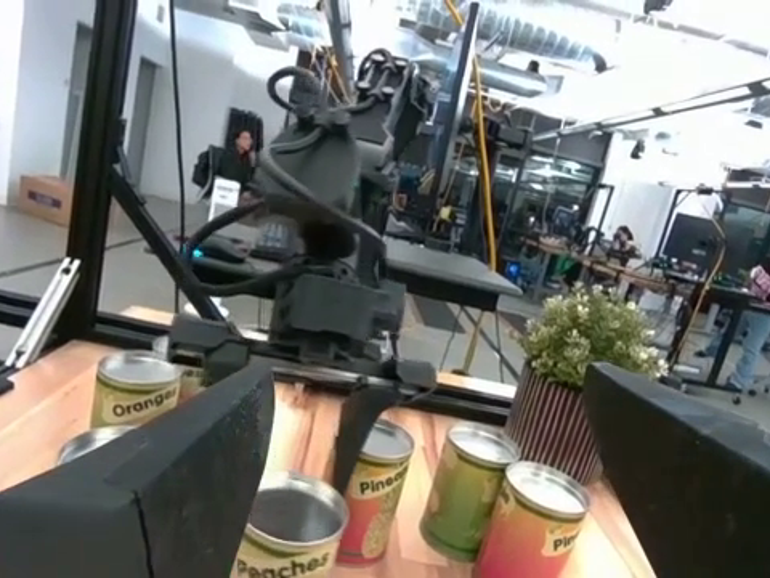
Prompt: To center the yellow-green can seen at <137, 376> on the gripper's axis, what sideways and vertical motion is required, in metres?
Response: In the gripper's frame, pointing the fingers straight at the yellow-green can seen at <137, 376> calls for a shift of 0.215m to the left and 0.156m down.

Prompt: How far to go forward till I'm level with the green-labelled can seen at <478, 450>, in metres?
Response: Close to 0.273m.

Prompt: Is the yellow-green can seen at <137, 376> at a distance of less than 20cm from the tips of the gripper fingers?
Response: No.

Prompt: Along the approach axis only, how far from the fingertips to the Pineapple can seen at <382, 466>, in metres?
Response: 0.226m more.

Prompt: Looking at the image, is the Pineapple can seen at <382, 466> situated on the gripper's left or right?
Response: The Pineapple can seen at <382, 466>? left.

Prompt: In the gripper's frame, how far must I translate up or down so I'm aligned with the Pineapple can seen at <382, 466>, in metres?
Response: In gripper coordinates, the vertical correction needed to align with the Pineapple can seen at <382, 466> is 0.206m down.

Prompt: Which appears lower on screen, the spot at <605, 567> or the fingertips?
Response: The spot at <605, 567> is lower in the photo.

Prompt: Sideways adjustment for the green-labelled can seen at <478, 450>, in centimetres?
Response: For the green-labelled can seen at <478, 450>: 6.7cm to the right.

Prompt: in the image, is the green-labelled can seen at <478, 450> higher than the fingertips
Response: No.

